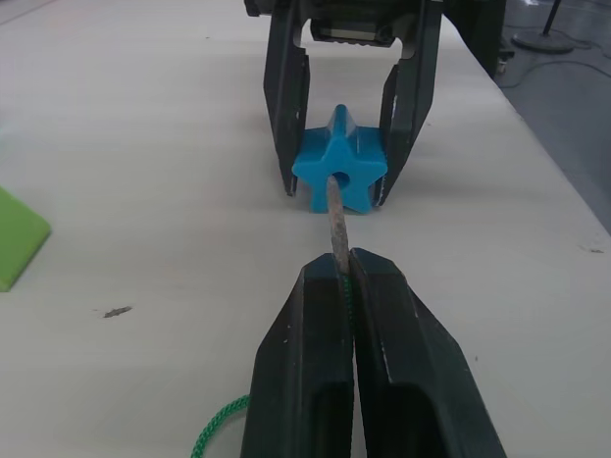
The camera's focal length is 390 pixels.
The blue star-shaped block at <338, 171> closer than 6.6 centimeters to the lens? Reply YES or NO. -> NO
Point <490, 280> or point <382, 197>: which one is farther away from the camera? Reply in plain English. -> Point <382, 197> is deeper.
how far between the blue star-shaped block at <338, 171> and point <307, 168>
Measure in centimetres. Reply in plain English. -> Approximately 1.1 centimeters.
Please identify which of point <139, 323> and point <583, 218> is nearest the camera. Reply in plain English. -> Point <139, 323>, I think.
